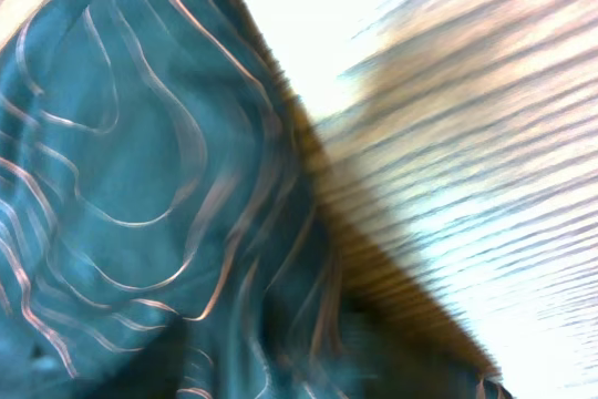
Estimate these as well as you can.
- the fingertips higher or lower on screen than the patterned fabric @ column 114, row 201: Lower
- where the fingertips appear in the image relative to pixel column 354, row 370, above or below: Above
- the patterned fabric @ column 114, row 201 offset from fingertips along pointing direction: 6.1cm
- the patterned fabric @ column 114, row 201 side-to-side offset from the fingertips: Left: 6.3cm
